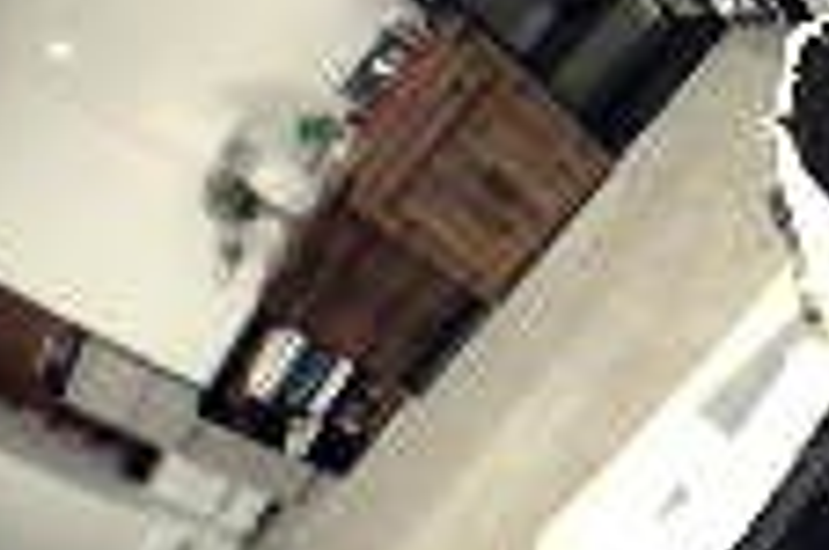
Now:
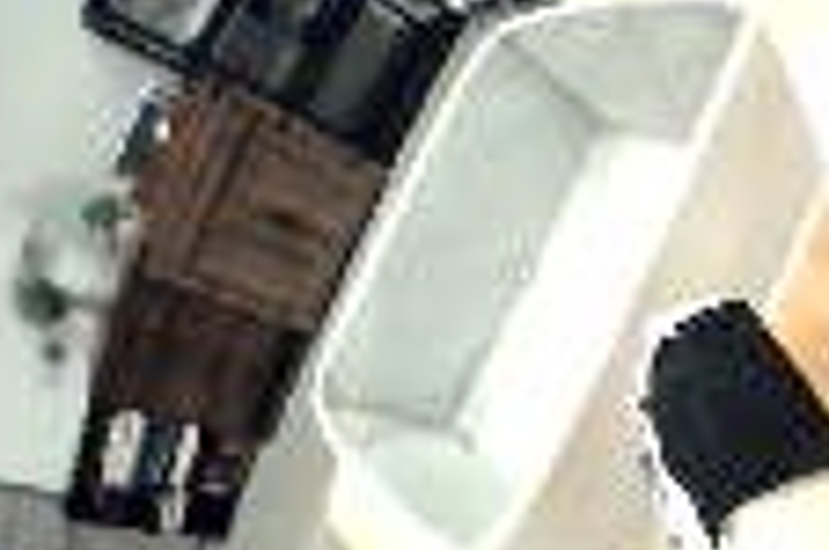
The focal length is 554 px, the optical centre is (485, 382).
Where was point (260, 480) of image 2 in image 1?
[396, 431]
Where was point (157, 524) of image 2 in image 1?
[282, 442]
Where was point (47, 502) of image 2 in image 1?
[183, 390]
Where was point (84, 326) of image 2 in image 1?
[270, 234]
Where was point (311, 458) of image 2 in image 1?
[457, 429]
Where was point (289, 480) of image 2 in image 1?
[427, 442]
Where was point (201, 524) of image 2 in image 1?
[324, 456]
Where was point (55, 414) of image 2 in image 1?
[216, 309]
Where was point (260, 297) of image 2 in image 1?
[452, 253]
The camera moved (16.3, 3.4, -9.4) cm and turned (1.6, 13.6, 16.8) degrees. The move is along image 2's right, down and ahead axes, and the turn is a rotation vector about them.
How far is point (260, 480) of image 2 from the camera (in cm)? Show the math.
Same point in image 1: (396, 431)
Lens distortion: too large to triangulate
Depth ≈ 250.4 cm
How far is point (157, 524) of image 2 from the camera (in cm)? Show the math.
Same point in image 1: (282, 442)
Lens distortion: too large to triangulate
Depth ≈ 246.9 cm
